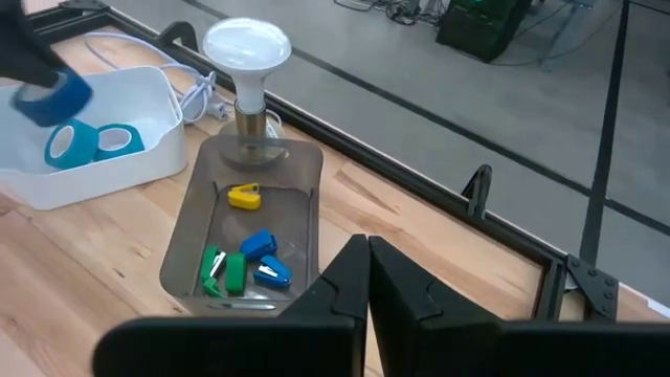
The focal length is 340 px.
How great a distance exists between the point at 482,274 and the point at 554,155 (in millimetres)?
1977

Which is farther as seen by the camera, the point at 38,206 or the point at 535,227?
the point at 535,227

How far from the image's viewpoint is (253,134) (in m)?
0.459

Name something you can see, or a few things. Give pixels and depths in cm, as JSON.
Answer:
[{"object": "white round lamp", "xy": [247, 47], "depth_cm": 35.8}]

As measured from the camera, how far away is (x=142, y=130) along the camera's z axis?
1.585 feet

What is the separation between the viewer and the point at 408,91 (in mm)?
2266

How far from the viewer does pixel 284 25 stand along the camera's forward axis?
2.642 m

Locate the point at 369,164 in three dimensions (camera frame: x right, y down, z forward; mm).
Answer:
(48, -37, 503)

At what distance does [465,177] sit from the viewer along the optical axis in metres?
1.804

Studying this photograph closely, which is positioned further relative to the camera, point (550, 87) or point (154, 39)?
point (550, 87)

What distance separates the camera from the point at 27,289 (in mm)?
337

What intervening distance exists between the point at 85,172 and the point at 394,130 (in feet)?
5.760

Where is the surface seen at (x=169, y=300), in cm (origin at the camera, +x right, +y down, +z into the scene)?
(-17.3, 11.4, 34.9)

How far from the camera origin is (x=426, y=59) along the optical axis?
2580 mm

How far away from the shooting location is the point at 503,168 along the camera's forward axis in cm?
188.9

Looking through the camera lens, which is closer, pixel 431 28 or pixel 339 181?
pixel 339 181

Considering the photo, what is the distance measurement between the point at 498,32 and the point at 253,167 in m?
2.740

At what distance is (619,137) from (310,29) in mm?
2297
